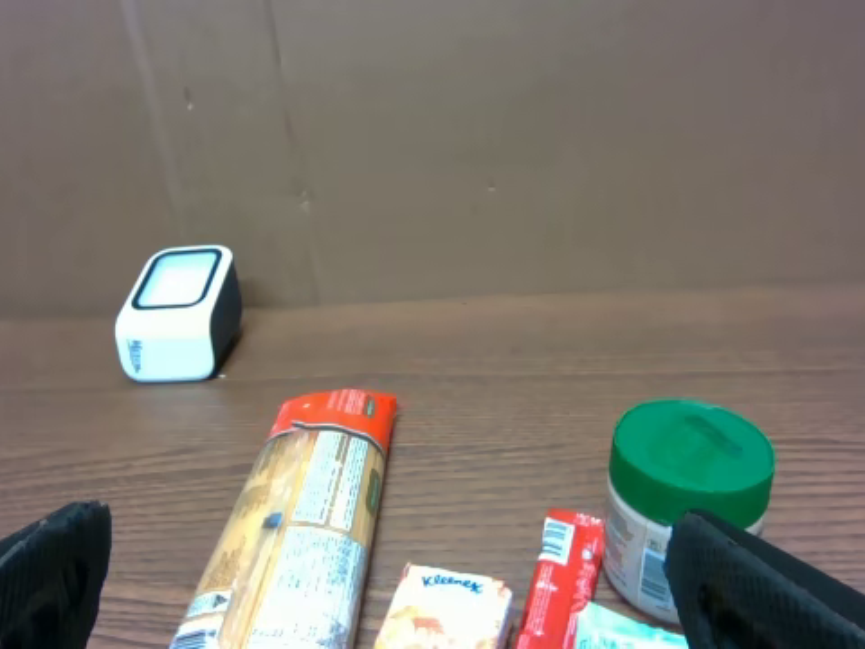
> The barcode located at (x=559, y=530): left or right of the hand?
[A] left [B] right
B
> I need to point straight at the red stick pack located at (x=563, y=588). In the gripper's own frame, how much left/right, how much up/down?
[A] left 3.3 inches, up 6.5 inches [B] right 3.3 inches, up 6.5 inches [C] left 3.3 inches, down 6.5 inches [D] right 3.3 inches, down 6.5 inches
D
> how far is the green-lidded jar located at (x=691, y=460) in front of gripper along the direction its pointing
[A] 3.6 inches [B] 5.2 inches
B
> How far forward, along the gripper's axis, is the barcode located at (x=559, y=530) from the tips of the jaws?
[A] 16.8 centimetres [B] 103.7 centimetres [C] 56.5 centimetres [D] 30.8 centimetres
A
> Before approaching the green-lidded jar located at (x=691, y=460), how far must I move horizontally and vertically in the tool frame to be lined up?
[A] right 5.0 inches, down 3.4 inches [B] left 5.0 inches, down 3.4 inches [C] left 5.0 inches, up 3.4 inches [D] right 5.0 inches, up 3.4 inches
A
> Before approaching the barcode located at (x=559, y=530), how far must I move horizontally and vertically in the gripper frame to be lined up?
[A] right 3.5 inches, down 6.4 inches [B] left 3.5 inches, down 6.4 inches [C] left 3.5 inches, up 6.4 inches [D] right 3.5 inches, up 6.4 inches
A
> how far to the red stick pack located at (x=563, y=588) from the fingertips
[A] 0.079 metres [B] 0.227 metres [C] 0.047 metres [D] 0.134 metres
B
